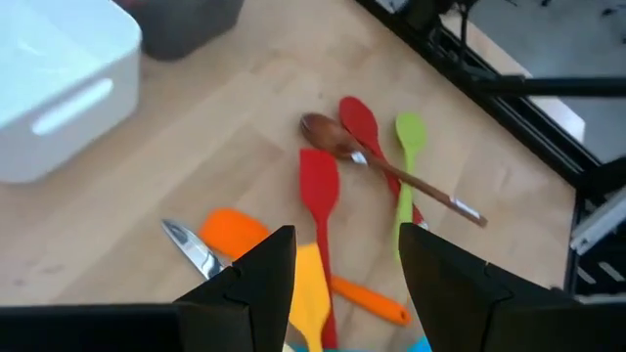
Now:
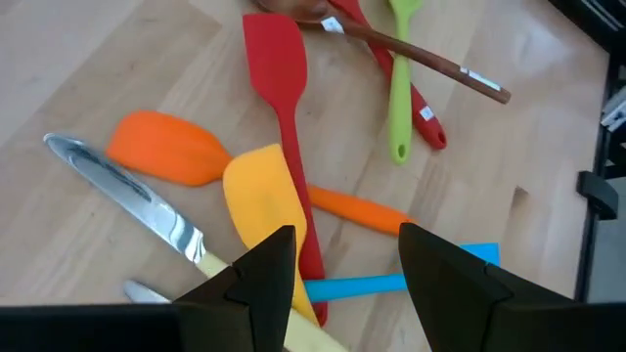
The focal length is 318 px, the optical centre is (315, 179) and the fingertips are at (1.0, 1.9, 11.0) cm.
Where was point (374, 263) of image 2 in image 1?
[376, 343]
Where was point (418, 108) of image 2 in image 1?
[417, 222]
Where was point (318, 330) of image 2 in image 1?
out of view
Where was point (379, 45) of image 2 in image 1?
[391, 175]
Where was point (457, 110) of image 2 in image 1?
[448, 227]
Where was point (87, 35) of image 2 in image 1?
[197, 153]
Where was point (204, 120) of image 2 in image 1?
[265, 218]
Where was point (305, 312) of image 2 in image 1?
out of view
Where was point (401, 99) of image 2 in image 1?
[405, 216]
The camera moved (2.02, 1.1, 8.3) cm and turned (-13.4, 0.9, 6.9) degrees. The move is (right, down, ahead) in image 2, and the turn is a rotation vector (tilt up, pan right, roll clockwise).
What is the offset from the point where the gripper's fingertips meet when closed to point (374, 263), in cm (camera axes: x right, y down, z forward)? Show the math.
Match in image 1: (376, 343)
Lens distortion: small, but the point shifts too little to triangulate reliably
Depth by eye ≈ 21.7 cm
Right of the camera = (x - centre x) · depth / focal length = (374 - 315) · 21.7 / 318 = 4.0 cm
Down from the camera = (y - centre y) · depth / focal length = (263 - 179) · 21.7 / 318 = 5.7 cm
Offset = (right, down, depth) - fingertips = (4.0, 5.7, 21.7) - (1.0, 1.9, 11.0) = (3.0, 3.8, 10.7) cm
Would the fingertips close on that exact spot? no
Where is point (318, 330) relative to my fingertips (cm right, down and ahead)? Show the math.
Match in image 1: out of view, so can't triangulate
Depth by eye ≈ 16.8 cm
Right of the camera = (x - centre x) · depth / focal length = (318 - 315) · 16.8 / 318 = 0.2 cm
Down from the camera = (y - centre y) · depth / focal length = (330 - 179) · 16.8 / 318 = 8.0 cm
Offset = (right, down, depth) - fingertips = (0.2, 8.0, 16.8) - (1.0, 1.9, 11.0) = (-0.8, 6.1, 5.8) cm
Would the fingertips close on that exact spot? no
